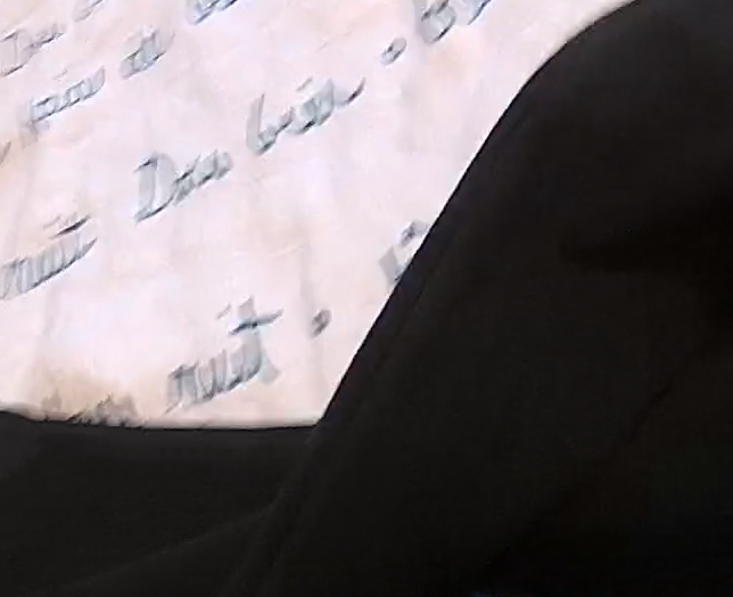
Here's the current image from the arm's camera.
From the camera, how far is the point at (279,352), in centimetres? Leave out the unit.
19.3
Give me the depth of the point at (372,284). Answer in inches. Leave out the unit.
7.4
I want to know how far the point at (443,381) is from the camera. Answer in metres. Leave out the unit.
0.110
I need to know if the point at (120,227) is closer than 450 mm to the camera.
Yes.
